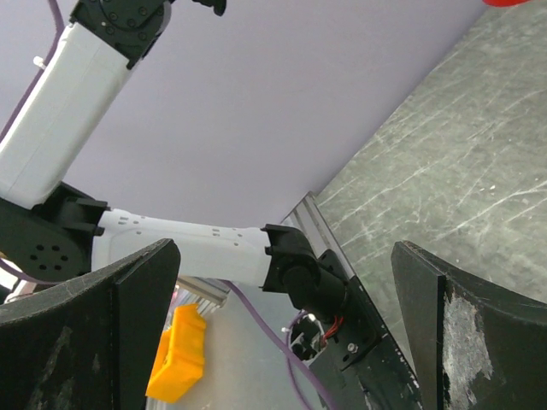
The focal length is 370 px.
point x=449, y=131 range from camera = 55cm
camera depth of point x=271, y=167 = 74cm
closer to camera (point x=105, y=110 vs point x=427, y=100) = point x=105, y=110
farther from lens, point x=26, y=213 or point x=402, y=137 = point x=402, y=137
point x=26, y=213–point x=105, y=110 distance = 12cm
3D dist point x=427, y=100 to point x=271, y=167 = 32cm
